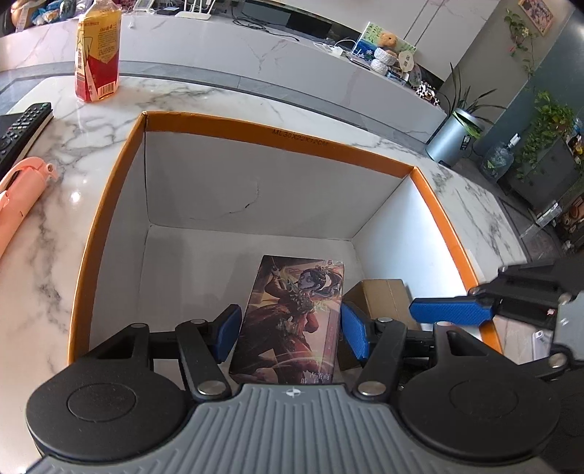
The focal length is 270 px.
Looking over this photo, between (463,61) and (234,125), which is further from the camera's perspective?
(463,61)

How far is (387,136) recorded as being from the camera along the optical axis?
1575 millimetres

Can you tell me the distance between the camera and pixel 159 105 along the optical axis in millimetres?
325

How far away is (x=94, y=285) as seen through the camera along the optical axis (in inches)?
3.46

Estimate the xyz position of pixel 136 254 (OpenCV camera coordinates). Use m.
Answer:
(-0.112, 0.007, 0.173)

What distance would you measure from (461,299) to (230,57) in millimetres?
1626

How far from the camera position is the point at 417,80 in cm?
152.0

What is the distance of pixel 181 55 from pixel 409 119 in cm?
153.5

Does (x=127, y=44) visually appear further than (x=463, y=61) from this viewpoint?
No

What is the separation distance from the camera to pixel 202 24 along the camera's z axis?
1.06 m

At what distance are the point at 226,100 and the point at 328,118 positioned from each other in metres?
0.19

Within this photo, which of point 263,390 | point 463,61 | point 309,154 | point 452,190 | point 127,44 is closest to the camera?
point 263,390

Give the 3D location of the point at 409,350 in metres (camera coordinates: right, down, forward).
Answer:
(0.042, 0.038, 0.086)

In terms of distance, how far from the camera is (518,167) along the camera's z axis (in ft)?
6.35

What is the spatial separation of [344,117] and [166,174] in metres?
1.55

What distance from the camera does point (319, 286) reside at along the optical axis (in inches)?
6.14

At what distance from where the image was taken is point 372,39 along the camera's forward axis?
1.34 metres

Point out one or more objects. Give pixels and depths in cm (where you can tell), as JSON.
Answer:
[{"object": "black remote", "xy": [22, 128]}, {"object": "tea bottle", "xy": [98, 51], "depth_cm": 22.5}, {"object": "small brown carton", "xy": [383, 295], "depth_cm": 18.4}, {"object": "pink case", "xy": [18, 197]}, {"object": "orange-rimmed cardboard box", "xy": [204, 126], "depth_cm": 15.5}, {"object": "illustrated card box", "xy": [292, 314], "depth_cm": 14.3}]
